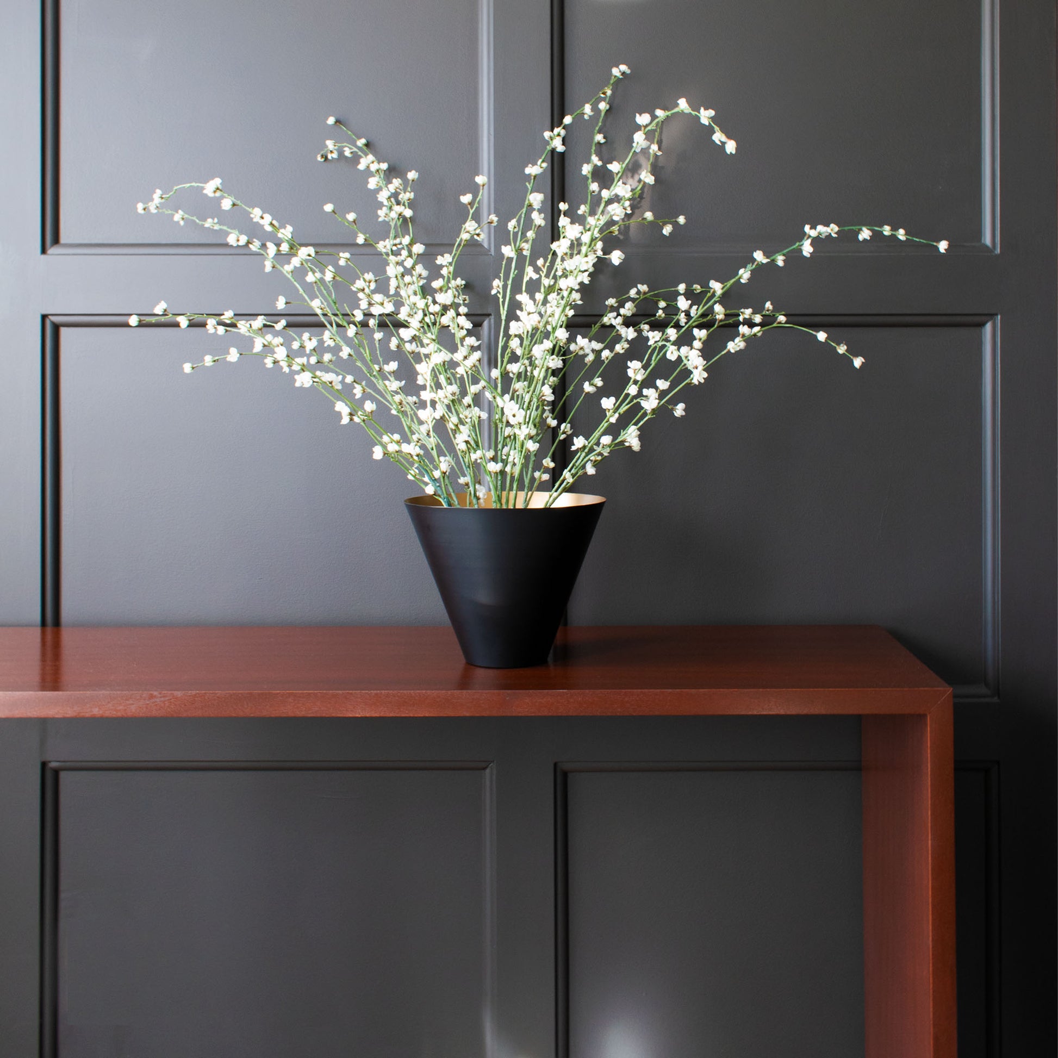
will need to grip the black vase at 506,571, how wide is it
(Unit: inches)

about 7.3 inches

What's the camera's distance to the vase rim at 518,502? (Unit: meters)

about 1.477 meters

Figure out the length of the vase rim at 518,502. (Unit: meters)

about 0.217 meters

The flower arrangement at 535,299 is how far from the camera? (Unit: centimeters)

about 159.0 centimeters

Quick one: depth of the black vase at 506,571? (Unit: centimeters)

about 137.3 centimeters

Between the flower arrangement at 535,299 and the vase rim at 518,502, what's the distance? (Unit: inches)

about 10.4 inches

